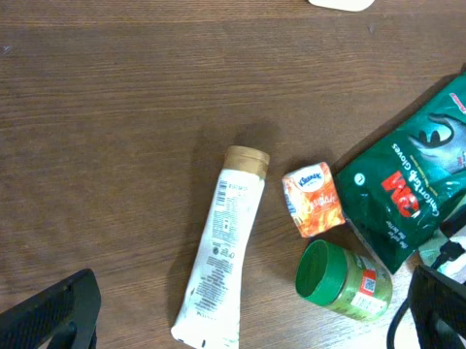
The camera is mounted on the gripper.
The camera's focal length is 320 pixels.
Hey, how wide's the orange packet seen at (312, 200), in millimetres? Just about 57mm.
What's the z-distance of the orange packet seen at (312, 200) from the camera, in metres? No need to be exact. 0.35m.
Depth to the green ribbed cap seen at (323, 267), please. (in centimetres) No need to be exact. Close to 32cm.
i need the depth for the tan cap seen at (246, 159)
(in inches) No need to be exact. About 13in.
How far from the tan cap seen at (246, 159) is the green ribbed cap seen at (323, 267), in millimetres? My estimate is 134mm.
